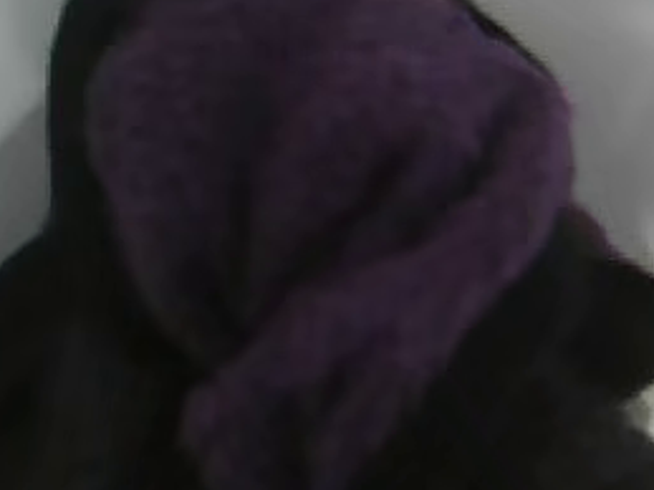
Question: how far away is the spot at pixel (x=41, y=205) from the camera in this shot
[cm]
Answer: Close to 13 cm.

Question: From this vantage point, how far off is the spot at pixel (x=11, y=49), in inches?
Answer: Somewhere near 5 in.

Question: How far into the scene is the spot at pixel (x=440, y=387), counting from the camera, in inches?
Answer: Roughly 4 in from the viewpoint.

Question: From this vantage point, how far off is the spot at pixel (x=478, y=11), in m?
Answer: It's about 0.12 m away.

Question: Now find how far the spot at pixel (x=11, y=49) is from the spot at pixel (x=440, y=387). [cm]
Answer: About 6 cm, straight-line.

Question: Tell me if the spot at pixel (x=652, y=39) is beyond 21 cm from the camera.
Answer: No.

